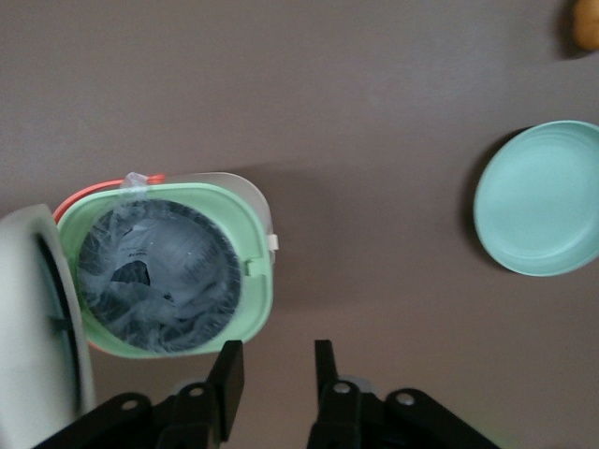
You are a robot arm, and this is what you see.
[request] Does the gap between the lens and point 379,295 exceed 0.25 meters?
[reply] Yes
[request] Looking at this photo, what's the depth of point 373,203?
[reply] 0.472 meters
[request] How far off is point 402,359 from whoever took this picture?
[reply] 0.528 meters
